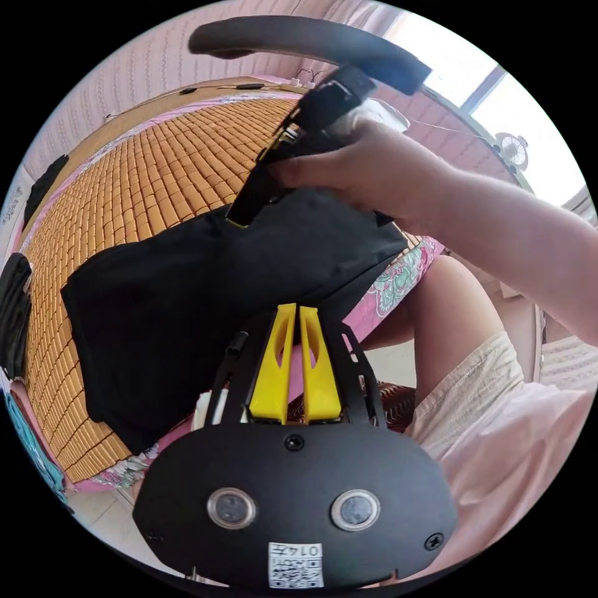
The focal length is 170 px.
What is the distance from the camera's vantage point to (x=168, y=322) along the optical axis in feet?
0.559

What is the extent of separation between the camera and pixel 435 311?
30.4cm

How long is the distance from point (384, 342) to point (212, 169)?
0.670m

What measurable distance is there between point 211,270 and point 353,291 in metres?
0.187

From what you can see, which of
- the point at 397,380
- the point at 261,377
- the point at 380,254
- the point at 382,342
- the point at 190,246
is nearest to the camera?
the point at 261,377

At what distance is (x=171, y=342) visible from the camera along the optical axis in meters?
0.166

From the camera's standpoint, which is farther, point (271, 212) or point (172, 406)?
point (271, 212)

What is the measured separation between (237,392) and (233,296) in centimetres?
14.8

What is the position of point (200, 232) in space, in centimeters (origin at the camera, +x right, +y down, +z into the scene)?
(-14.0, -10.0, 20.9)

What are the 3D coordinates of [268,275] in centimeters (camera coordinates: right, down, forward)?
(-4.0, -3.6, 21.1)

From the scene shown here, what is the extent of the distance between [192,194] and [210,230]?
0.401ft

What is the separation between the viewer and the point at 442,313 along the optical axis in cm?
28.5

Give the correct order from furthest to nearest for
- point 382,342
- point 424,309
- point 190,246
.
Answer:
point 382,342, point 424,309, point 190,246

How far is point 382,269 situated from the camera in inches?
10.10

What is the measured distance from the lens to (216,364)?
0.174 metres

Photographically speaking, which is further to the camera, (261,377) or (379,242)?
(379,242)

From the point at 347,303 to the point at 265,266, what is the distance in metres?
0.118

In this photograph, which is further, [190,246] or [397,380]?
[397,380]

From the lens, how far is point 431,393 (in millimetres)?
217

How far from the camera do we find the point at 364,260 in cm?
25.1

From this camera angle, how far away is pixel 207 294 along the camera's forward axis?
0.188m

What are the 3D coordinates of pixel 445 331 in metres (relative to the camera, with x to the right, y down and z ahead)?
(0.274, 0.050, 0.263)
